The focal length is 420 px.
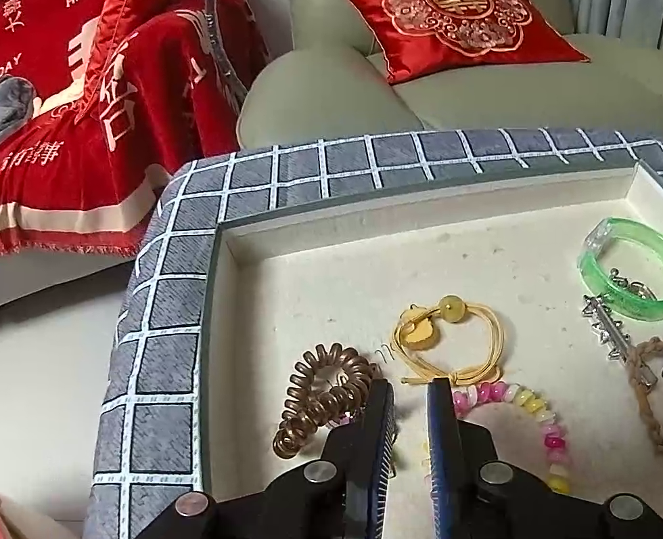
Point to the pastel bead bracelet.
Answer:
(534, 410)

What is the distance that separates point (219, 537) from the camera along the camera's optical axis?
67 mm

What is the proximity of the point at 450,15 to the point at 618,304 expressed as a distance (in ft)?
2.318

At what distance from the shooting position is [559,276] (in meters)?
0.210

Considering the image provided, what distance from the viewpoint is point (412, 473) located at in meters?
0.155

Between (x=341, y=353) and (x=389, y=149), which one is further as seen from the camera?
(x=389, y=149)

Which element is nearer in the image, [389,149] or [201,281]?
[201,281]

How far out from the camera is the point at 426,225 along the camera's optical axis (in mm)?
251

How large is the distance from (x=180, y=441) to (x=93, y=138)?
2.380 feet

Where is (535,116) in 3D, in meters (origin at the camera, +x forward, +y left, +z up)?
(0.527, -0.288, 0.229)

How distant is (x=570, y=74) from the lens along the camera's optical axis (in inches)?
23.86

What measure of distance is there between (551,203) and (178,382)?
0.254 m

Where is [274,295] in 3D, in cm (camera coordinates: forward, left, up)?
(23.5, 3.3, -1.4)

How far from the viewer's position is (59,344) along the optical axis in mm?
983

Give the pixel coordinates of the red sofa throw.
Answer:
(88, 25)

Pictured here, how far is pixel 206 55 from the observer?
2.113ft

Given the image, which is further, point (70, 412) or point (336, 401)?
point (70, 412)

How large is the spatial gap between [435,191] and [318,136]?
0.298 meters

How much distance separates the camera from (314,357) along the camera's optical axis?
18.7cm
